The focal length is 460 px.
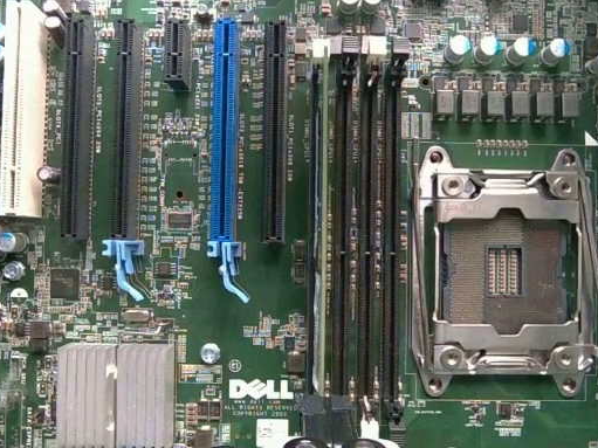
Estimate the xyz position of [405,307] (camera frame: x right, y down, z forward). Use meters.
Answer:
(0.044, 0.034, 0.189)

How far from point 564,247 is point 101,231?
0.635 feet

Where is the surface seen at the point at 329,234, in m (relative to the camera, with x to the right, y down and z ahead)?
(0.013, 0.004, 0.190)

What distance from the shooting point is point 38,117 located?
7.51 inches

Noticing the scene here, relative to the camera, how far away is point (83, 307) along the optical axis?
0.627 ft

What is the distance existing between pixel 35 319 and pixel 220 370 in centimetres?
8.0

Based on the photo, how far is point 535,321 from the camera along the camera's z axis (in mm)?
187

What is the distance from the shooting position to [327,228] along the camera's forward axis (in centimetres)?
18.9

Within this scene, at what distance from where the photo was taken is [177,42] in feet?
0.63

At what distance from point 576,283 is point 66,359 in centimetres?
21.0

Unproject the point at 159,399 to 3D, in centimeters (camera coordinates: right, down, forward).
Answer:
(-5.6, 7.0, 18.2)

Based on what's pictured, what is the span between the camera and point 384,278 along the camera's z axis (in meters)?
0.19

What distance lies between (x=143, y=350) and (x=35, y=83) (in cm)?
11.8

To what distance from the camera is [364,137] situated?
0.19m

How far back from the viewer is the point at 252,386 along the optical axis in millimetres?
189

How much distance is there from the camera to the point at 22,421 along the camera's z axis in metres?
0.19

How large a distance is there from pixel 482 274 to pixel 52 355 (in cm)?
18.2

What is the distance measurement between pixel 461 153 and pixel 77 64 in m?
0.16
